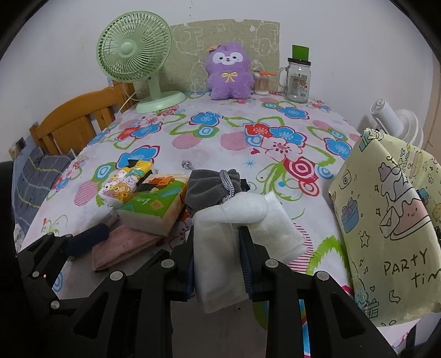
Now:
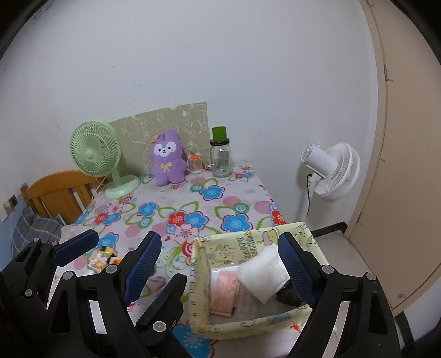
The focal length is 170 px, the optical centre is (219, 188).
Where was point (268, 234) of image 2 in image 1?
[417, 157]
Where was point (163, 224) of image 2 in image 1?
[239, 134]
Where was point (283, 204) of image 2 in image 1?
hidden
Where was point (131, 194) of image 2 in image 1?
[175, 106]
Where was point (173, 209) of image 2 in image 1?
[248, 120]
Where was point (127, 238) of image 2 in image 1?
[176, 150]
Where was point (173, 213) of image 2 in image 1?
[250, 124]
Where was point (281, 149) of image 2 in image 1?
[349, 95]
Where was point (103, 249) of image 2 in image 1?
[132, 165]
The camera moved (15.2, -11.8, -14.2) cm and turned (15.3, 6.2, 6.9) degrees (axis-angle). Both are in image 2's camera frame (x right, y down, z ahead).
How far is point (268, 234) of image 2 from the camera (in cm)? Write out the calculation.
Same point in image 1: (417, 157)
Lens distortion: too large to triangulate
Depth by eye ≈ 27.4 cm
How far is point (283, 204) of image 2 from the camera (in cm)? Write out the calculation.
Same point in image 1: hidden, so can't triangulate
Depth by eye ≈ 94.6 cm
